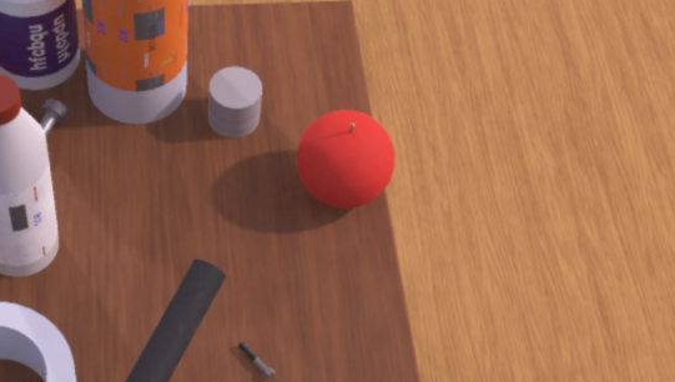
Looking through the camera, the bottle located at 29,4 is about 0.92 m away.
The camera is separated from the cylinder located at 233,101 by 0.96 m.
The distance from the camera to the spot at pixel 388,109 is 2.02 m.
